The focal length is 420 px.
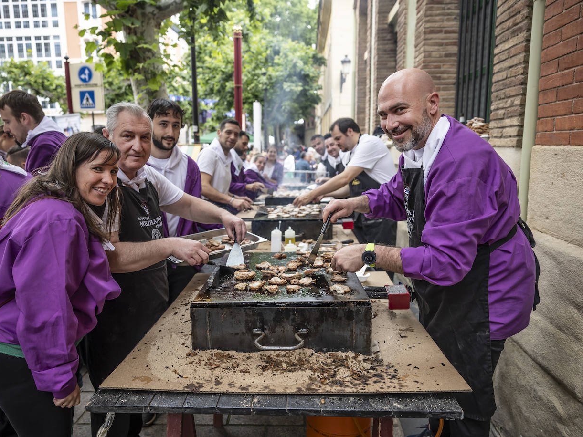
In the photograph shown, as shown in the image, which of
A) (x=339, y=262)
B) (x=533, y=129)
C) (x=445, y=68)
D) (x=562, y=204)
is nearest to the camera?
(x=339, y=262)

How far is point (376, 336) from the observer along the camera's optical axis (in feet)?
7.77

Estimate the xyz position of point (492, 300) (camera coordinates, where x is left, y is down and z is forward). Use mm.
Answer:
(-1052, 433, 2257)

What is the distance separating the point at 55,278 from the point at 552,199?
3.26 metres

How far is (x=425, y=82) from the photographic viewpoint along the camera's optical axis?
2.34 metres

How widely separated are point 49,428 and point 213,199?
3.58 m

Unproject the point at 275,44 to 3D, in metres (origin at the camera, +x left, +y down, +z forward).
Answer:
(1.02, -11.19, 27.06)

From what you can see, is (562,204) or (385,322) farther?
(562,204)

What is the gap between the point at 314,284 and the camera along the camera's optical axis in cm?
241

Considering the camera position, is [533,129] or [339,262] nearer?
[339,262]

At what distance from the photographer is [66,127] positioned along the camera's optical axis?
1490 cm

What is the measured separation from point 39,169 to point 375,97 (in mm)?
9592

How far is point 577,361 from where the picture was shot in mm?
2771

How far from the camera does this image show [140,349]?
2196 mm

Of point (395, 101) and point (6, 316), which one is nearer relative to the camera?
point (6, 316)

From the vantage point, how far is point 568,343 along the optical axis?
9.41 ft

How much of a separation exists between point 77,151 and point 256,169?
748 cm

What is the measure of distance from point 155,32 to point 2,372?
664cm

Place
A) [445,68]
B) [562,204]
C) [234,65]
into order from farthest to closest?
[234,65]
[445,68]
[562,204]

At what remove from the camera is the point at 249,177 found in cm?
874

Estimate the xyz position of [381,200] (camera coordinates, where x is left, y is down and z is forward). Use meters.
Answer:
(-0.67, -0.14, 3.15)

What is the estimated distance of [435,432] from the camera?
2624mm

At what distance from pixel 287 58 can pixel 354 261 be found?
25939 millimetres
